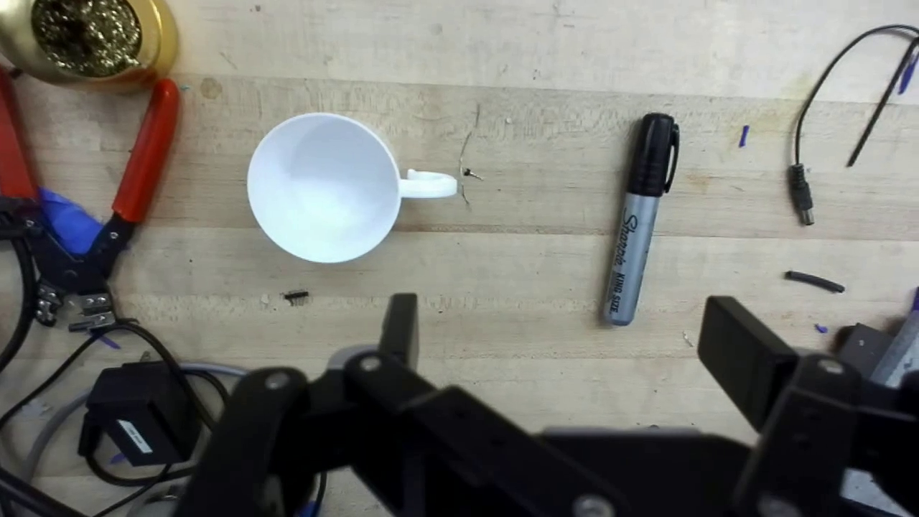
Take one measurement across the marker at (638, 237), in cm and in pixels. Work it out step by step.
Physical span: about 13.8 cm
Edge pixels: (621, 325), (663, 114)
Span in the image = sqrt((663 - 621)^2 + (325 - 114)^2) = 215 px
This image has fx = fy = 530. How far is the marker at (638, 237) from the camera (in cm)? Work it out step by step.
Depth = focal length * physical span / span in the image = 530 * 13.8 / 215 = 34.0 cm
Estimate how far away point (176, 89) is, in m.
0.307
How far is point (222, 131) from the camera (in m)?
0.322
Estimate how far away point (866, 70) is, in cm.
34.1
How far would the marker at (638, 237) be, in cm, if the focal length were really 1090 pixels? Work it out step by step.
Depth = focal length * physical span / span in the image = 1090 * 13.8 / 215 = 70.0 cm
